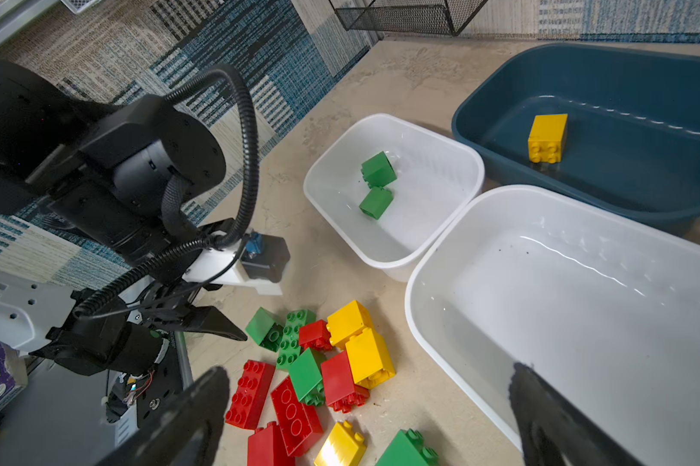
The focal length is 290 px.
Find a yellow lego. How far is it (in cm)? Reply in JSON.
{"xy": [548, 133], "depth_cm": 32.0}
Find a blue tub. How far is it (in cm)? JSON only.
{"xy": [677, 124], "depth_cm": 28.5}
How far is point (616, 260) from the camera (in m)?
0.234
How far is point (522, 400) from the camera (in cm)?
8.8
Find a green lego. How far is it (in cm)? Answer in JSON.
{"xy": [407, 464], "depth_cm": 22.3}
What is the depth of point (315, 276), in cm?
41.3
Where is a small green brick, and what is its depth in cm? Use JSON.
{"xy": [376, 202], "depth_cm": 41.1}
